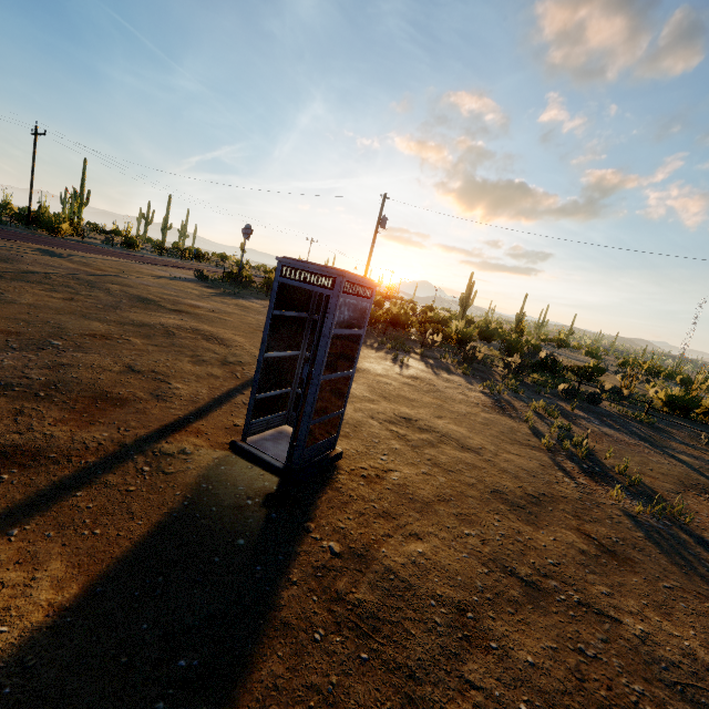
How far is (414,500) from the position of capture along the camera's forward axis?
4.84m

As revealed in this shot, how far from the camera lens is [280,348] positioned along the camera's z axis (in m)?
5.07

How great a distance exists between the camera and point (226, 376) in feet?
25.7

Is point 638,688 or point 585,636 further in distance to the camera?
point 585,636

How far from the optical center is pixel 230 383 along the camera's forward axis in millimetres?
7426

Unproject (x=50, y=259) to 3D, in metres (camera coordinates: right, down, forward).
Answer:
(-14.22, -4.43, 16.58)

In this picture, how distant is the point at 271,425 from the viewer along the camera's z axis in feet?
17.9

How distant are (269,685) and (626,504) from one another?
6.83 meters

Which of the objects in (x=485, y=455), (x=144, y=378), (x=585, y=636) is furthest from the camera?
(x=485, y=455)

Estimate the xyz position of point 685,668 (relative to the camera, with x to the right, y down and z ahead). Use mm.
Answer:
(2992, 2841, 3207)

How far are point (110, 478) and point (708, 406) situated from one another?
29.0 m

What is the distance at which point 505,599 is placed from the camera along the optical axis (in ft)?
11.5

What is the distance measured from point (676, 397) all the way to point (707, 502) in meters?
14.8

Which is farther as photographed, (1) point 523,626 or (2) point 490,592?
(2) point 490,592

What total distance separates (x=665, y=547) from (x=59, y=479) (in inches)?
313

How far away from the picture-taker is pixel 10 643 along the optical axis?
210cm

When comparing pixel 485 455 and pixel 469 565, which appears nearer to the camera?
pixel 469 565

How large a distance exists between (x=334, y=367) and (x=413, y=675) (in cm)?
303

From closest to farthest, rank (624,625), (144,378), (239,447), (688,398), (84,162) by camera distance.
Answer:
(624,625) < (239,447) < (144,378) < (688,398) < (84,162)

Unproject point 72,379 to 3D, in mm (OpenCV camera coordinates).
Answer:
(-4620, 408, 5809)

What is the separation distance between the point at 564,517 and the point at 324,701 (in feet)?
15.2

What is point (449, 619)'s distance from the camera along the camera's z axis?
3.07 m

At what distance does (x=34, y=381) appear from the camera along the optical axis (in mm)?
5426
